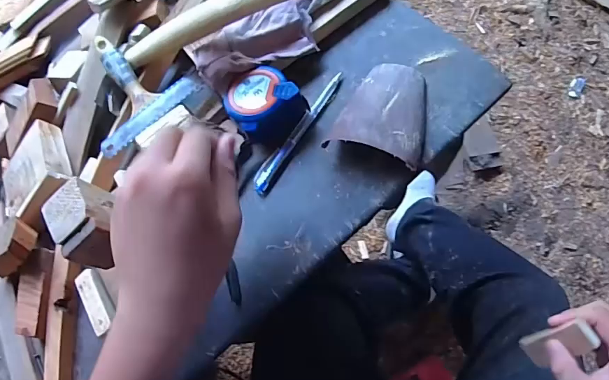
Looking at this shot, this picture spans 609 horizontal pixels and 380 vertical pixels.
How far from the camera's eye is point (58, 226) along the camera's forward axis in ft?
0.884

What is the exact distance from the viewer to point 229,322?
13.43 inches

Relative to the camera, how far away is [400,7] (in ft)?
1.396

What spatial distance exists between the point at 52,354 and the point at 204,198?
0.260 m

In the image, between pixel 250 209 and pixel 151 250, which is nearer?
pixel 151 250

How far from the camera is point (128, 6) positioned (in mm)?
462

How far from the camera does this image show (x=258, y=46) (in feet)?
1.293

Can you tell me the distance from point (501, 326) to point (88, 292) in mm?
504

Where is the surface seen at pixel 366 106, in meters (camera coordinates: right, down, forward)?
(0.051, -0.070, 0.355)

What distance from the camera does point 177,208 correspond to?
0.237 meters

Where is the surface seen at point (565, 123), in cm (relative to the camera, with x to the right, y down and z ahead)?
(79.0, -21.8, 113.3)

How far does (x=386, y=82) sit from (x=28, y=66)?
1.662 ft

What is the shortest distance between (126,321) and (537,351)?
342 millimetres

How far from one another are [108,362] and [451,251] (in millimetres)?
635

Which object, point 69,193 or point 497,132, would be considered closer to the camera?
point 69,193

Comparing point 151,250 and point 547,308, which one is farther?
point 547,308

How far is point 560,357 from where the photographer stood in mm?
289

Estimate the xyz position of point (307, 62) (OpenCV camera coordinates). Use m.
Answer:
(0.002, -0.127, 0.418)

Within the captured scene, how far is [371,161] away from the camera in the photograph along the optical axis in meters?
0.364

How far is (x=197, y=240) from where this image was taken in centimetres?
24.3

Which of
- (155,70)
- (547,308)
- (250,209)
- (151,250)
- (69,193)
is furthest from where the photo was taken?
(547,308)

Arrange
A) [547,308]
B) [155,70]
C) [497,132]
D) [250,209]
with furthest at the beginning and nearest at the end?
[497,132] > [547,308] > [155,70] > [250,209]

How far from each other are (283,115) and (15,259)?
0.306m
